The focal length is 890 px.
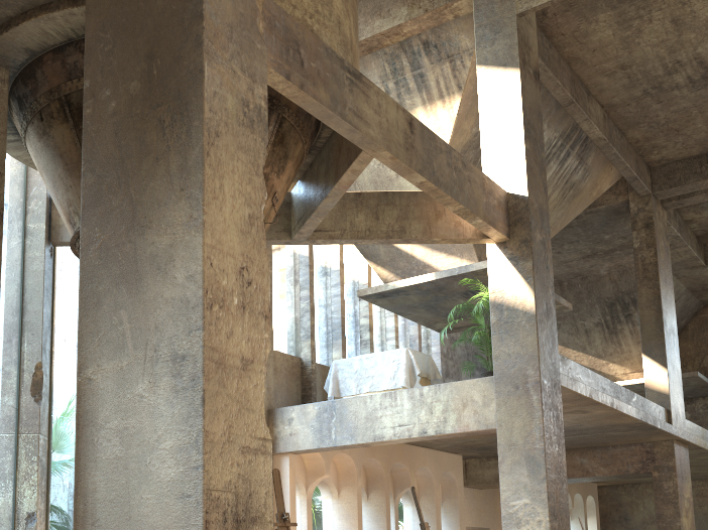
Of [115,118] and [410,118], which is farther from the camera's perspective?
[410,118]

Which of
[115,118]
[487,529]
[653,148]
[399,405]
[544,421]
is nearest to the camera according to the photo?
[115,118]

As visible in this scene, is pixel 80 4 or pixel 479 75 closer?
pixel 80 4

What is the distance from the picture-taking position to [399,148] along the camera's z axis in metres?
9.60

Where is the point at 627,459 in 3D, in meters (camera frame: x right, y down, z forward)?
(5.36, 3.81, 17.36)

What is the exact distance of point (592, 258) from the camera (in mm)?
22209

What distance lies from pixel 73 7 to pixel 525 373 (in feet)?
21.8

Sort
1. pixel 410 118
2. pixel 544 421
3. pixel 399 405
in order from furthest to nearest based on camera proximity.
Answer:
pixel 399 405 > pixel 544 421 > pixel 410 118

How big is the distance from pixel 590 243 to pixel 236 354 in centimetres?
1716

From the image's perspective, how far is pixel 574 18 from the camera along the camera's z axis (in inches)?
549

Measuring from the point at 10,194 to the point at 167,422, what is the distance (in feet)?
114

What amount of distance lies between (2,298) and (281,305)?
56.7 feet

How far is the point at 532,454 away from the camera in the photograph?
1087cm

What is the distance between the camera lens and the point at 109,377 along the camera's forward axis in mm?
5330

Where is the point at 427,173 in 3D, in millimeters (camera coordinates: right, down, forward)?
(785, -966, 10056)

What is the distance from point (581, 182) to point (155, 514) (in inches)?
569

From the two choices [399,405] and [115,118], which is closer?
[115,118]

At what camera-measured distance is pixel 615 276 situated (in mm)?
23205

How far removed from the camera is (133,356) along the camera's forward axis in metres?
5.26

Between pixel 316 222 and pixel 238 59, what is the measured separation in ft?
17.1

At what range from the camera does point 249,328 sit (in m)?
5.36

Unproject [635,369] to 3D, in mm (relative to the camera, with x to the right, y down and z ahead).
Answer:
(7618, 2850, 24464)

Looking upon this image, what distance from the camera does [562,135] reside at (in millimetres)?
16569
